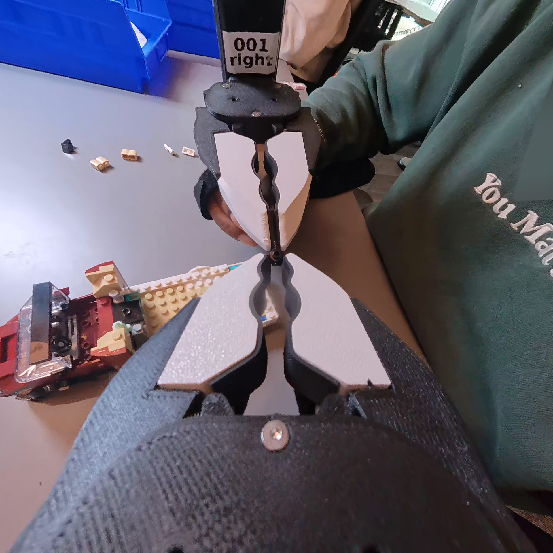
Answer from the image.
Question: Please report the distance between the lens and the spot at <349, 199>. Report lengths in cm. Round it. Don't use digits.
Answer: thirty-five centimetres

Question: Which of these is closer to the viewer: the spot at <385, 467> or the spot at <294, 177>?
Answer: the spot at <385, 467>

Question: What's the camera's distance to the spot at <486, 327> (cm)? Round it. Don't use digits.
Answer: nineteen centimetres

